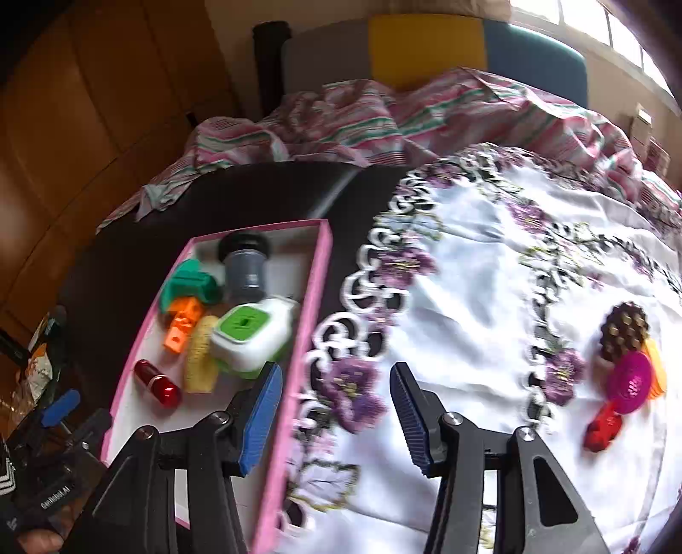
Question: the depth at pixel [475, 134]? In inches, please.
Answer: The z-distance from the camera to pixel [475, 134] is 16.2 in.

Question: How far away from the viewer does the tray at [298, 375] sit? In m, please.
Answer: The tray at [298, 375] lies at roughly 0.176 m from the camera.

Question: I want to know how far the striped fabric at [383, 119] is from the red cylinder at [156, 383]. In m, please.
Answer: A string stretched from the striped fabric at [383, 119] to the red cylinder at [156, 383] would measure 0.633 m.

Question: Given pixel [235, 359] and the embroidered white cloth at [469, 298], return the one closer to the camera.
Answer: Comparing pixel [235, 359] with the embroidered white cloth at [469, 298], the nearer to the camera is pixel [235, 359].

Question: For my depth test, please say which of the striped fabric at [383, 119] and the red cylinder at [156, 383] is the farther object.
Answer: Given the striped fabric at [383, 119] and the red cylinder at [156, 383], the farther one from the lens is the striped fabric.

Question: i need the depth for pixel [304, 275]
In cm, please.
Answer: Pixel [304, 275] appears at a camera distance of 25.9 cm.

